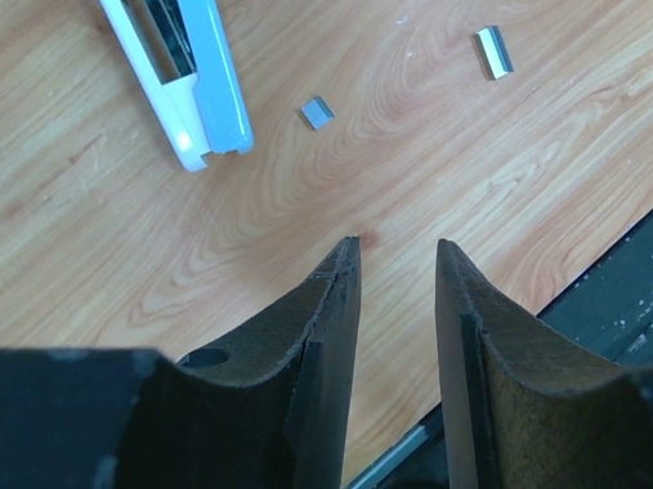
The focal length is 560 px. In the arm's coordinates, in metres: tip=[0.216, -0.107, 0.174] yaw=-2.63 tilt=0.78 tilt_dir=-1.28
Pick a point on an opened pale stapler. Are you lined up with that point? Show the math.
Opened pale stapler: pixel (186, 64)
Where the gripper would land if lowered vertically: (333, 175)
Offset right in the image ≈ -0.072 m
Offset up in the image ≈ 0.057 m
Image right, in the arm's axes = (cos(yaw), sin(yaw)) = (cos(-2.63), sin(-2.63)) = (-0.872, -0.490)
Image up, in the arm's axes = (-sin(yaw), cos(yaw)) = (0.490, -0.872)
Move = offset right * image right + offset up * image up = -0.072 * (-0.872, -0.490) + 0.057 * (0.490, -0.872) = (0.091, -0.014) m
New position = tip + move = (0.216, -0.107) + (0.091, -0.014) = (0.307, -0.121) m
Length of the move = sqrt(0.091^2 + (-0.014)^2) = 0.092 m
Lined up (within 0.02 m)? 0.092 >= 0.02, so no
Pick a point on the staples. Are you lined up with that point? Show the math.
Staples: pixel (495, 52)
Where the gripper would land if lowered vertically: (333, 175)
Offset right in the image ≈ 0.094 m
Offset up in the image ≈ 0.071 m
Image right, in the arm's axes = (cos(yaw), sin(yaw)) = (cos(-2.63), sin(-2.63)) = (-0.872, -0.490)
Image up, in the arm's axes = (-sin(yaw), cos(yaw)) = (0.490, -0.872)
Move = offset right * image right + offset up * image up = 0.094 * (-0.872, -0.490) + 0.071 * (0.490, -0.872) = (-0.047, -0.108) m
New position = tip + move = (0.216, -0.107) + (-0.047, -0.108) = (0.169, -0.215) m
Length of the move = sqrt((-0.047)^2 + (-0.108)^2) = 0.118 m
Lined up (within 0.02 m)? 0.118 >= 0.02, so no
